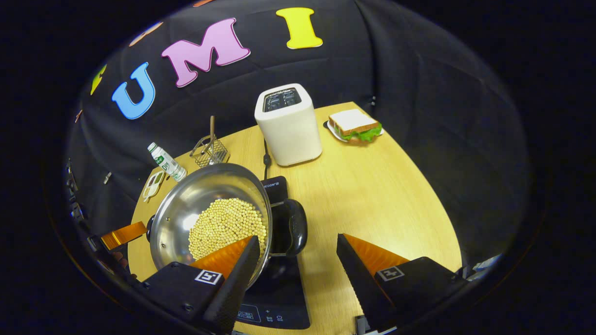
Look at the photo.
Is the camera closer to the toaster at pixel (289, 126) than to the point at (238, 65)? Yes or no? yes
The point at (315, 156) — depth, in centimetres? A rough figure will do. 37
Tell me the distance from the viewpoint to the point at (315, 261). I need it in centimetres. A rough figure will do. 22
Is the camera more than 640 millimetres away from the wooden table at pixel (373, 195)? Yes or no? no
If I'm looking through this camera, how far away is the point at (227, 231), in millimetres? 241
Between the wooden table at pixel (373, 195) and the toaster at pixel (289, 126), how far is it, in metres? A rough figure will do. 0.22
